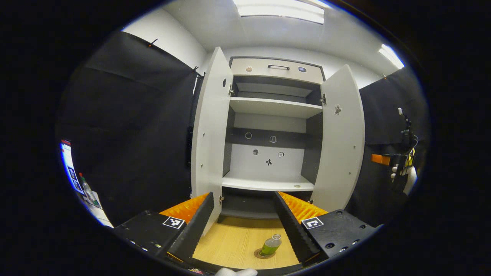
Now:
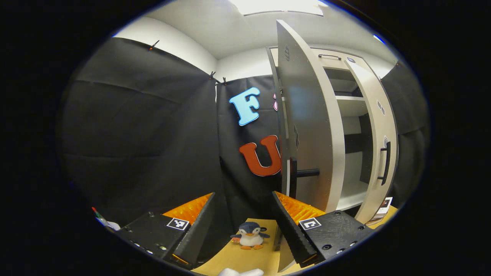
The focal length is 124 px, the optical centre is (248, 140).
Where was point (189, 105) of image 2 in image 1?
[170, 93]
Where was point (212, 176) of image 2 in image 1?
[178, 153]
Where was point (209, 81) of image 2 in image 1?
[191, 75]
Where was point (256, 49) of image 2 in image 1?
[244, 47]
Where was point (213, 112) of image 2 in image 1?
[188, 101]
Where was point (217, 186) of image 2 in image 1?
[180, 161]
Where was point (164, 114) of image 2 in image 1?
[150, 99]
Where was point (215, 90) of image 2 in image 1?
[194, 82]
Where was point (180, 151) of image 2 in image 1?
[157, 129]
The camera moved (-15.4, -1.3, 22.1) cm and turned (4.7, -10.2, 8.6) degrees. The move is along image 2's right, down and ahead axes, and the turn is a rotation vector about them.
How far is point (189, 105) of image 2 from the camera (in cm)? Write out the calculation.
In image 1: (170, 93)
Lens distortion: too large to triangulate
Depth: about 76.4 cm
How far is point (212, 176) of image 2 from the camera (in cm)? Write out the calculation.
In image 1: (178, 153)
Lens distortion: too large to triangulate
Depth: about 89.8 cm
